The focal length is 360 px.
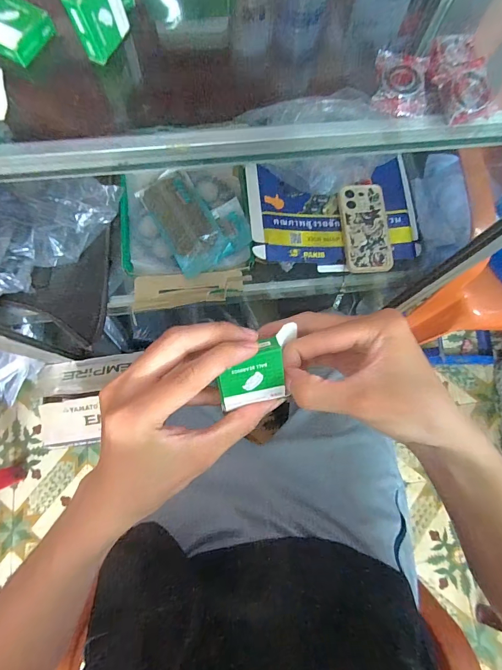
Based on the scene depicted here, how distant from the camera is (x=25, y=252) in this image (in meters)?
0.532

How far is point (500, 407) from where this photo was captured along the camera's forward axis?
3.306ft

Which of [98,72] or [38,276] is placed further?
[38,276]

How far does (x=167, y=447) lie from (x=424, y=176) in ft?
2.397

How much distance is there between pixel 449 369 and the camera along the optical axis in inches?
41.34

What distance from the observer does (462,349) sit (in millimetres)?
1066

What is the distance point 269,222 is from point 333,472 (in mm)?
412

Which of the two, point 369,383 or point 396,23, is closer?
point 369,383

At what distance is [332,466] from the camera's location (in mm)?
509

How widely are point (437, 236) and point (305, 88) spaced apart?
33.0 centimetres

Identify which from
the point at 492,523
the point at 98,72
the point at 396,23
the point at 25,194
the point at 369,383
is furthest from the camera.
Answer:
the point at 25,194

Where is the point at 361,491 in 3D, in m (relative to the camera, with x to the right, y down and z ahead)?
(0.151, 0.214, 0.487)

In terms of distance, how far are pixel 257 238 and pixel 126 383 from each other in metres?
0.442

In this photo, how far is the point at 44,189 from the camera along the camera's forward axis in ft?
1.821

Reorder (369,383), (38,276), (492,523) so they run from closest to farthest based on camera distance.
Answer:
(369,383) → (492,523) → (38,276)

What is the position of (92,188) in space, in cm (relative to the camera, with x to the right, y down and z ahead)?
(-26.7, -24.6, 59.8)

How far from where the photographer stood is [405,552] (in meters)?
0.470

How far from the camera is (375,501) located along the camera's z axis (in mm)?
479

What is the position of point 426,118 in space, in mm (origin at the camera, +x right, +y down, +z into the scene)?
(145, -180, 296)

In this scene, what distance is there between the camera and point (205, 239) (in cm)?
62.4

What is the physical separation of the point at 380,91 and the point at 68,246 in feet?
1.736

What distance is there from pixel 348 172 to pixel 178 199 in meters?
0.302
